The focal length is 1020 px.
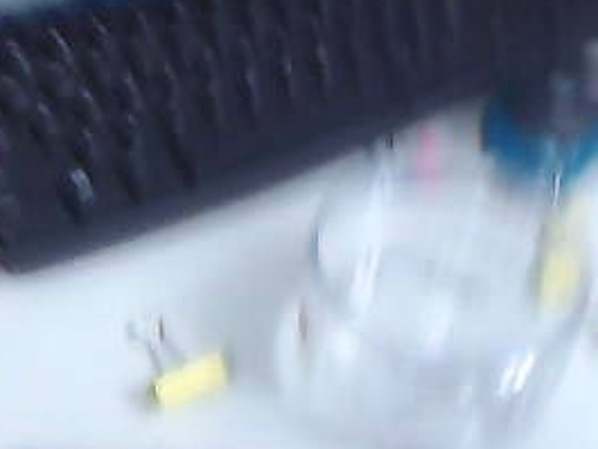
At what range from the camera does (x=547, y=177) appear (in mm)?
452

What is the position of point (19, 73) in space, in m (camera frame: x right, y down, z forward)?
(-0.118, -0.064, 0.453)

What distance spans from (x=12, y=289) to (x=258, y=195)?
0.106 meters

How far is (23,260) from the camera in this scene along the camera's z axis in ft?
1.297

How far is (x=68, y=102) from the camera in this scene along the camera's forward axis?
44.6cm

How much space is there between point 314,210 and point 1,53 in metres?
0.151

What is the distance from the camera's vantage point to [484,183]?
1.536 feet

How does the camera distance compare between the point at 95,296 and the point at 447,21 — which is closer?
the point at 95,296

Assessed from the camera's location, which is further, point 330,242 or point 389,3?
point 389,3

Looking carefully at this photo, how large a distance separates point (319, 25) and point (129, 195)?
0.142 meters

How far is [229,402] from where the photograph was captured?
1.226ft

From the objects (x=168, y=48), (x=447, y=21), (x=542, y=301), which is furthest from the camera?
(x=447, y=21)

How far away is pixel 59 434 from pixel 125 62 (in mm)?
179

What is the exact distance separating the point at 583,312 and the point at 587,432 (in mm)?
54

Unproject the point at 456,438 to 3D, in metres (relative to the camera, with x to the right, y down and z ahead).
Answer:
(0.058, 0.078, 0.368)

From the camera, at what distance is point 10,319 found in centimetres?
39.5

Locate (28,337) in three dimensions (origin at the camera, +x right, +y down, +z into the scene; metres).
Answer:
(-0.099, 0.042, 0.389)

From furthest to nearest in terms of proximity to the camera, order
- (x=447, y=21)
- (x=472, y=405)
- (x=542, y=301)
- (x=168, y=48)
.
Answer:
(x=447, y=21) → (x=168, y=48) → (x=542, y=301) → (x=472, y=405)

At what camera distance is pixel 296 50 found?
48.8 cm

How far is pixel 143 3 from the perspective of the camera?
19.50 inches

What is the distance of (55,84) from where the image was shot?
0.452 metres

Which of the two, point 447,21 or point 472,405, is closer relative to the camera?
point 472,405

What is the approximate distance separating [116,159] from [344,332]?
11.8 centimetres
